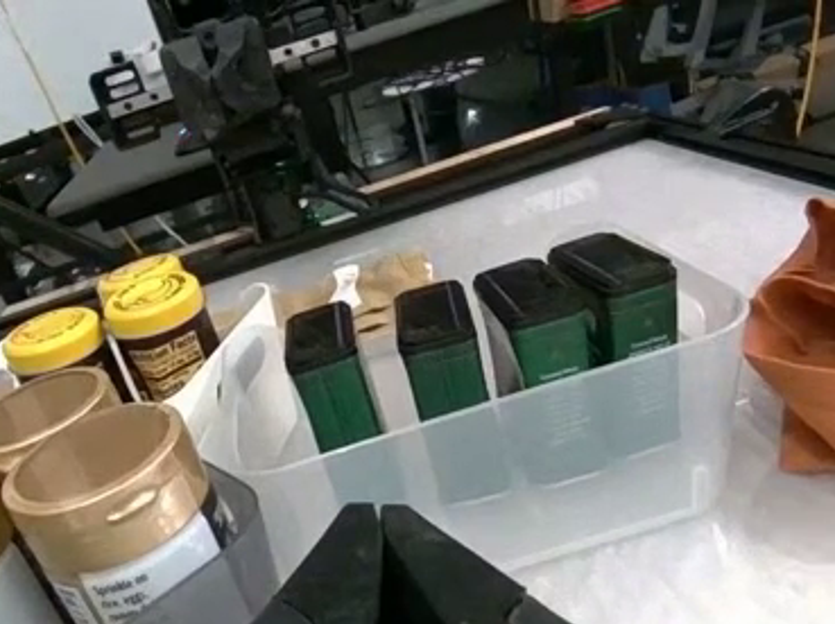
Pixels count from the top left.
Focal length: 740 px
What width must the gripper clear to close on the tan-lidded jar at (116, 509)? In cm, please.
That'd be about 5 centimetres.

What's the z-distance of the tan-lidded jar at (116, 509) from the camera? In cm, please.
Estimated at 20 centimetres.

